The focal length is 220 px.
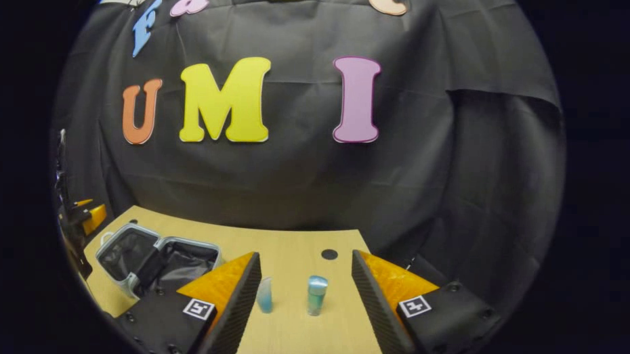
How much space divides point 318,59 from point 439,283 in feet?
3.827

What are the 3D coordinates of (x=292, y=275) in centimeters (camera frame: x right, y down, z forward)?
(-6.2, 33.2, 59.6)

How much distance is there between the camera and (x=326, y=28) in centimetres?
60.5

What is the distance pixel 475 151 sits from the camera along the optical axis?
0.679 metres

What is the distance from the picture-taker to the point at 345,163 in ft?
2.490

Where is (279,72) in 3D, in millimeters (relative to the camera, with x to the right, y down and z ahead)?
(-112, -388, 648)

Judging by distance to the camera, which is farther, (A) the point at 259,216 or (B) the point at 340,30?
(A) the point at 259,216

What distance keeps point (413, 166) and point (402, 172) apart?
49mm

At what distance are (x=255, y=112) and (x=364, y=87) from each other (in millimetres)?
374

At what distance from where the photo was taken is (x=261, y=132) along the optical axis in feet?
2.319

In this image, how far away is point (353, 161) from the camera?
29.87 inches

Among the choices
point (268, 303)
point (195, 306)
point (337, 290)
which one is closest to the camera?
point (195, 306)

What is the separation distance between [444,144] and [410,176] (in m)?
0.205

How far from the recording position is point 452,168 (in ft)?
2.606

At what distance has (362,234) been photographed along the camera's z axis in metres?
0.853

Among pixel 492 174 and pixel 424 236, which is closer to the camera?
pixel 492 174

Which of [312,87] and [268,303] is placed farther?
[312,87]

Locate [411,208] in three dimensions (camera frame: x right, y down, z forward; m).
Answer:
(0.391, 0.144, 0.830)

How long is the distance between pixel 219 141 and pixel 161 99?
1.095 feet

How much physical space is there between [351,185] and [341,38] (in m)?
0.592

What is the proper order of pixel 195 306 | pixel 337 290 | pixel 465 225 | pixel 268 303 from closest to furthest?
pixel 195 306 → pixel 268 303 → pixel 337 290 → pixel 465 225

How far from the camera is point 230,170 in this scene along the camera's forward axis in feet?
2.425

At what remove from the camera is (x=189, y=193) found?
2.517 feet
